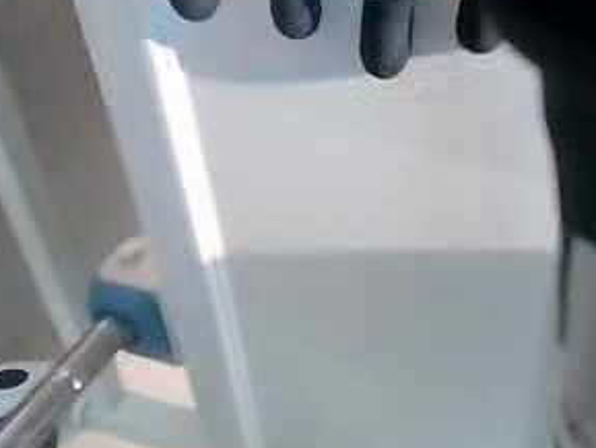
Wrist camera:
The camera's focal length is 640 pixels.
Operator: is the camera less than 31 cm away from the point at (368, 85)
Robot: Yes.
Operator: is the camera less than 10 cm away from the point at (462, 110)
Robot: No.
Operator: is the camera less than 4 cm away from the point at (557, 89)
Robot: No.
Operator: is the camera less than 3 cm away from the point at (570, 343)
Robot: No.
Operator: is the camera less than 30 cm away from the point at (232, 267)
Robot: Yes.
Operator: is the camera less than 40 cm away from the point at (423, 126)
Robot: Yes.
